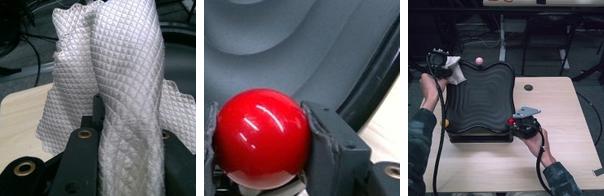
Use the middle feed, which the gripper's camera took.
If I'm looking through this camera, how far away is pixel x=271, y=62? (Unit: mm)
162 mm.
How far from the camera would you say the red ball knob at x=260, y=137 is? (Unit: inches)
3.3 in.
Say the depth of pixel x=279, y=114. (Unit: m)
0.088 m.
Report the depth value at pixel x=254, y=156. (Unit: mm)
83 mm.
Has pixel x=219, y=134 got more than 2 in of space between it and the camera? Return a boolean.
True
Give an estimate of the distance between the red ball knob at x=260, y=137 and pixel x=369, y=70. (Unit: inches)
2.3 in.
